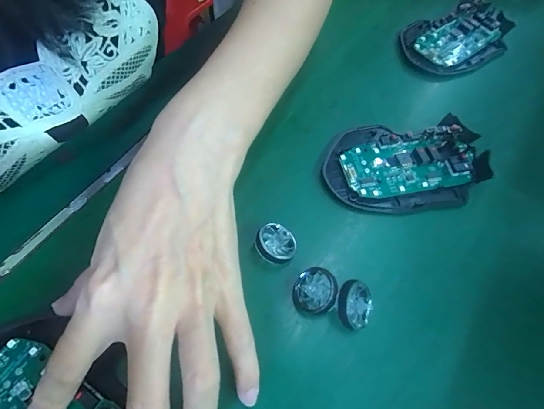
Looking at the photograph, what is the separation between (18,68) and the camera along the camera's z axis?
0.161m

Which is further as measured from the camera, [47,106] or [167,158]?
[47,106]

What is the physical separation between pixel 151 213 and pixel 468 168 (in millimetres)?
209

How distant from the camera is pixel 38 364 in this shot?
0.160 meters

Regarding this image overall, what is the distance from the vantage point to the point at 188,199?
14.0 cm

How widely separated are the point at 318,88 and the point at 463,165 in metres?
0.302

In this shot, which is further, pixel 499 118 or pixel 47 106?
pixel 499 118

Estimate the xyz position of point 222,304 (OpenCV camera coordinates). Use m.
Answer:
(-0.024, 0.047, 0.144)

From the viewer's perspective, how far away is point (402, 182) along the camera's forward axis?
212 millimetres

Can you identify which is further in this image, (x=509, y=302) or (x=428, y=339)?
(x=428, y=339)

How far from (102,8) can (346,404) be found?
0.608m

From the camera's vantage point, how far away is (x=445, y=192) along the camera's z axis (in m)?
0.213

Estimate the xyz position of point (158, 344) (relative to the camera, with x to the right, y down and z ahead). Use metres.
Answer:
(-0.046, 0.057, 0.123)

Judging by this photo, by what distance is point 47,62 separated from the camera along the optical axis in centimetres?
16.2

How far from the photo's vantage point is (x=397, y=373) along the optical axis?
19.86 inches

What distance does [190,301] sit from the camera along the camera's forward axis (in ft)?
0.433

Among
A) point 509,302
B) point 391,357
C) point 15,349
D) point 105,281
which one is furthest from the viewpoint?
point 391,357

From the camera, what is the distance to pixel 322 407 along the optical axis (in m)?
0.522

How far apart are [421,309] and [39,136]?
0.523 meters

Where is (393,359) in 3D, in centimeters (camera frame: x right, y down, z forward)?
(20.8, 26.4, 51.8)

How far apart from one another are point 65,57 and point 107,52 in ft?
0.072

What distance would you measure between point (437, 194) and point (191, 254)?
0.173 meters

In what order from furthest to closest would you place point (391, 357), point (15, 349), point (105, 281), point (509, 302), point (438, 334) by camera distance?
point (391, 357) → point (438, 334) → point (509, 302) → point (15, 349) → point (105, 281)
